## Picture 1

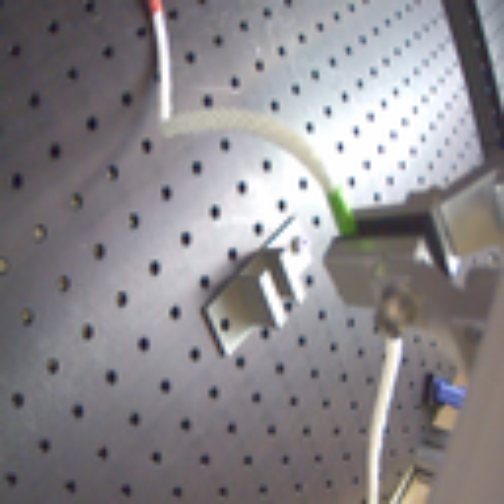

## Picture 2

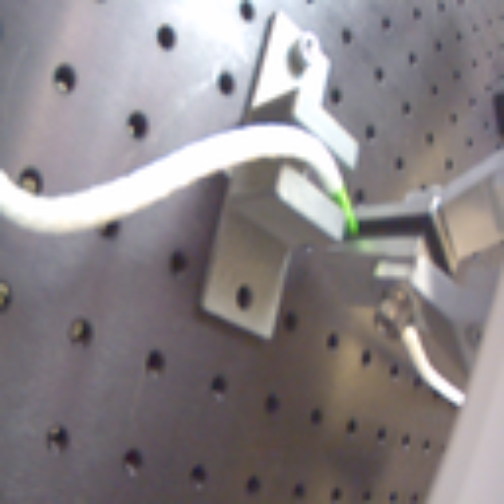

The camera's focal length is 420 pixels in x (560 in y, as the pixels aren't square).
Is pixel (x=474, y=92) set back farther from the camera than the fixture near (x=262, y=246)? yep
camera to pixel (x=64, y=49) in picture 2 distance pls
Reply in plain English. Along the camera's viewing axis, pixel (x=64, y=49) in picture 2 is 10.3 centimeters out.
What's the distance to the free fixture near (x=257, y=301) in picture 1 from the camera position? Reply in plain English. Along the camera's viewing axis, the free fixture near (x=257, y=301) in picture 1 is 26.2 centimeters out.
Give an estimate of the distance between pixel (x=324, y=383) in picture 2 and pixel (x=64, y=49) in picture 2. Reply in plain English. distance from pixel (x=324, y=383) in picture 2 to pixel (x=64, y=49) in picture 2 is roughly 13.3 centimeters
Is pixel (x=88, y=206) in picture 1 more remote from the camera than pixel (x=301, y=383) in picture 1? nope
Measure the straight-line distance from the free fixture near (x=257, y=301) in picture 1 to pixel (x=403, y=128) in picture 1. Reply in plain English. The straight-line distance between the free fixture near (x=257, y=301) in picture 1 and pixel (x=403, y=128) in picture 1 is 21.7 centimeters.
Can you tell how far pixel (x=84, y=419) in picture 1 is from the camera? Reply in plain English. The range from the camera to pixel (x=84, y=419) in picture 1 is 21.6 centimeters.
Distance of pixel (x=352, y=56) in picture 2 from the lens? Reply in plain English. The distance between the lens and pixel (x=352, y=56) in picture 2 is 17.3 centimeters.
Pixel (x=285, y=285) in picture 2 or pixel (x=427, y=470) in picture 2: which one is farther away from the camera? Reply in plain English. As for pixel (x=285, y=285) in picture 2 and pixel (x=427, y=470) in picture 2, the farther away is pixel (x=427, y=470) in picture 2.
